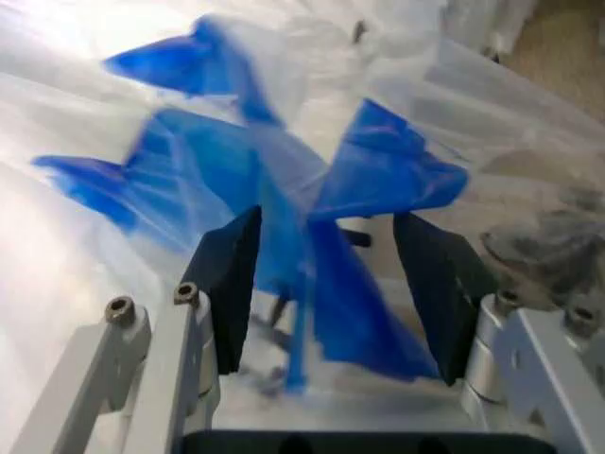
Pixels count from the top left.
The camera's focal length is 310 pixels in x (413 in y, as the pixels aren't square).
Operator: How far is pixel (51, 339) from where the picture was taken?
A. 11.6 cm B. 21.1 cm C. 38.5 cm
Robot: B
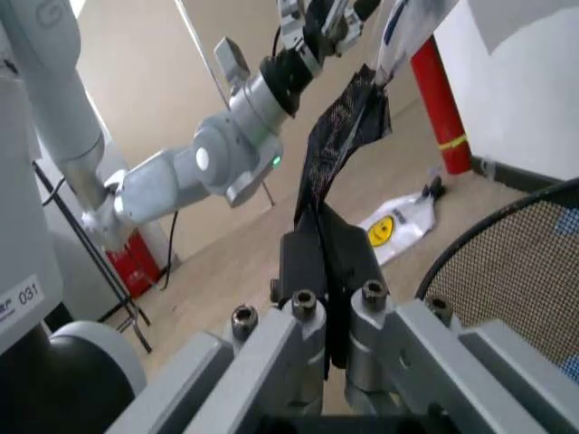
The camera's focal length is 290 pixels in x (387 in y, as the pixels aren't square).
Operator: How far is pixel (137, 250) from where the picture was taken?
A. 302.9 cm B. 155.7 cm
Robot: A
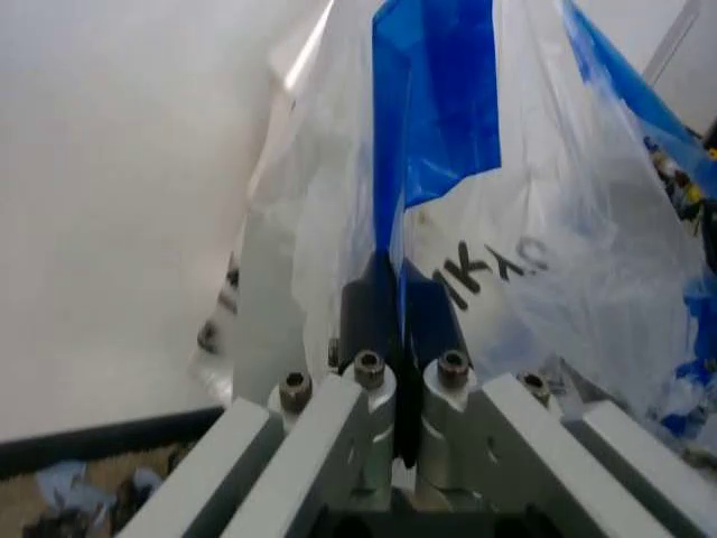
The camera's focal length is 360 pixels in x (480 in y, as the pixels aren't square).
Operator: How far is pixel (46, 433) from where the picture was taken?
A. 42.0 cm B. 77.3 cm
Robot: A
